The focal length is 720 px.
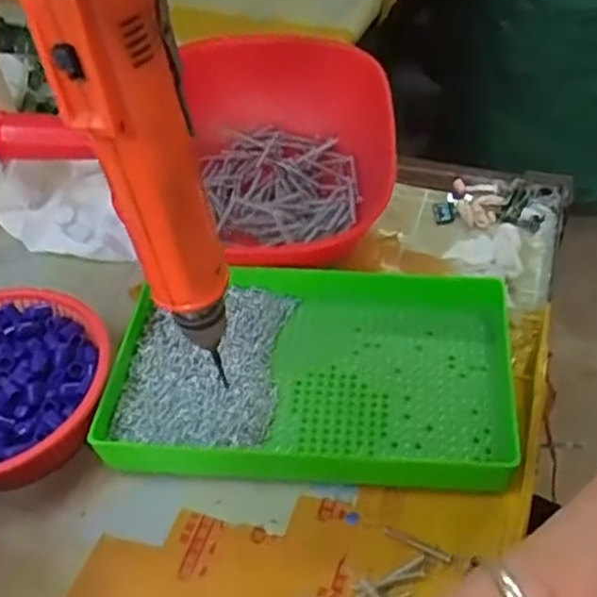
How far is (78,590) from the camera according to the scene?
390 mm

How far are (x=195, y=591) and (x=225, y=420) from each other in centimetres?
9.8

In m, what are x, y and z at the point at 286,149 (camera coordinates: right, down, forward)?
(-0.009, -0.123, 0.607)

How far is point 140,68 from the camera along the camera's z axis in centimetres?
23.7

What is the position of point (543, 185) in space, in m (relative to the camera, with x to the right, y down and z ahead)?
(0.204, -0.094, 0.589)

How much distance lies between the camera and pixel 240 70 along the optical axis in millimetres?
606

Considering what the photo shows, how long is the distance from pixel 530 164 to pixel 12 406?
1.231m

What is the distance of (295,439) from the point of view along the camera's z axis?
433mm

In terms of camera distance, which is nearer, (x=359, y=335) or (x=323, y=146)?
(x=359, y=335)

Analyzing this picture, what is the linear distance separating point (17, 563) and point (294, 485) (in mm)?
158

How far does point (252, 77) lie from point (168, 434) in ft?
1.045

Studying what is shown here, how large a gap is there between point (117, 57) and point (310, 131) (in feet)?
1.303

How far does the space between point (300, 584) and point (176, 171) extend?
0.782ft

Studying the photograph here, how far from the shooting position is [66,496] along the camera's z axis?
0.435 meters

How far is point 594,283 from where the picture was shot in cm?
145.6

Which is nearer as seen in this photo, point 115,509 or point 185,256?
point 185,256

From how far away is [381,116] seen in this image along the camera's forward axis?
54.2 centimetres

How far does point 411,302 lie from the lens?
494 mm

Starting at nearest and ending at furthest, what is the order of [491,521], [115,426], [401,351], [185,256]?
1. [185,256]
2. [491,521]
3. [115,426]
4. [401,351]

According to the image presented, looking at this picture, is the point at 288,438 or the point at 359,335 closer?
the point at 288,438

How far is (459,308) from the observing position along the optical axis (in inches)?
19.31

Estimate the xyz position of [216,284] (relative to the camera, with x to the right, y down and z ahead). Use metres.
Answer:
(-0.035, -0.006, 0.316)

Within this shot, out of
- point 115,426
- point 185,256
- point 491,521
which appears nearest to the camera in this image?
point 185,256
